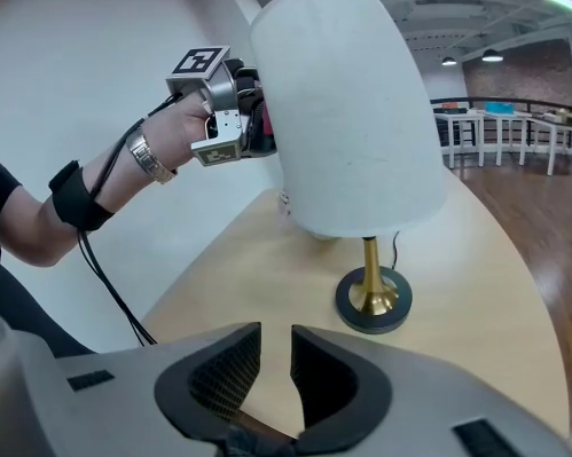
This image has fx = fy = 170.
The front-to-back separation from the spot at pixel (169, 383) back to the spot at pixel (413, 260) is 276 mm.
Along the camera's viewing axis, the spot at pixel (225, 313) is 381 mm out.
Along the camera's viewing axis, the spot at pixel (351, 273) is 327 mm out.
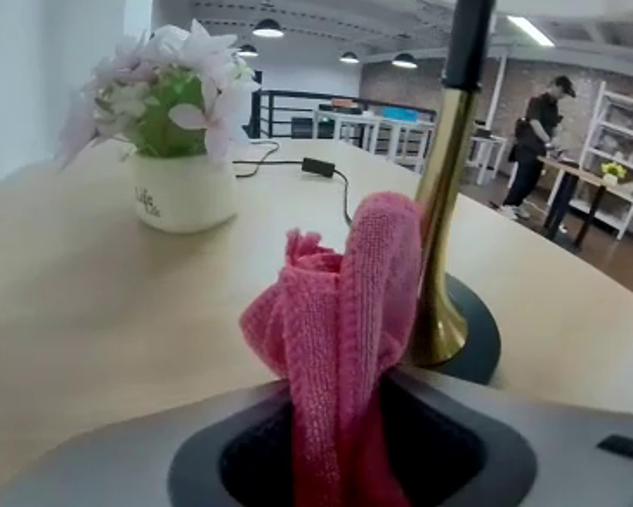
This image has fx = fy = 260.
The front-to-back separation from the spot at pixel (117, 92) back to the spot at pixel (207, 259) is 75 mm.
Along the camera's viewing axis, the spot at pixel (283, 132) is 4127 mm out.
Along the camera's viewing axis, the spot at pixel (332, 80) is 5128 mm out.
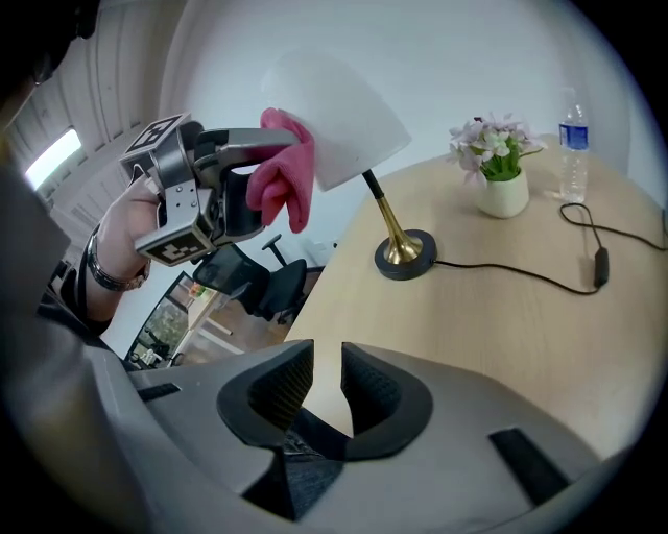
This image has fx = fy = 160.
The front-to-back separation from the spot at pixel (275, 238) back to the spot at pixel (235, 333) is 722 mm.
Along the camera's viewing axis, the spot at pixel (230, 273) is 1220 mm out.
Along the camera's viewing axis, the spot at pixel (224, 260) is 1241 mm out.
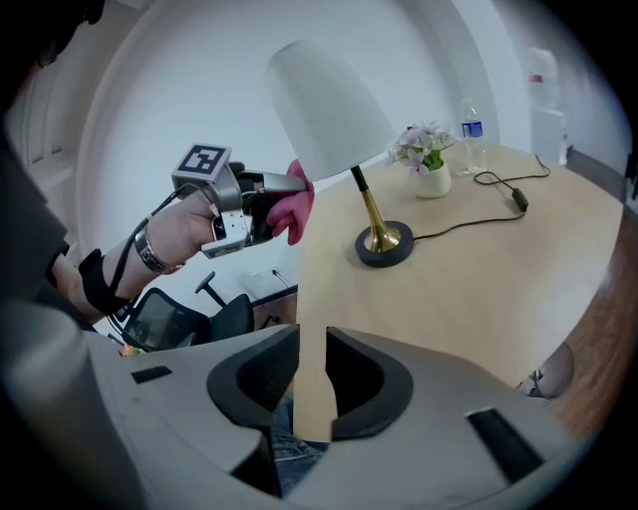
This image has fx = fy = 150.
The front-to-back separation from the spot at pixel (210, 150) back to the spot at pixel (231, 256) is 1040 mm.
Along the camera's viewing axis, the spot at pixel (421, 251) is 272 mm out.
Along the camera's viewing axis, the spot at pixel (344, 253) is 389 mm out.
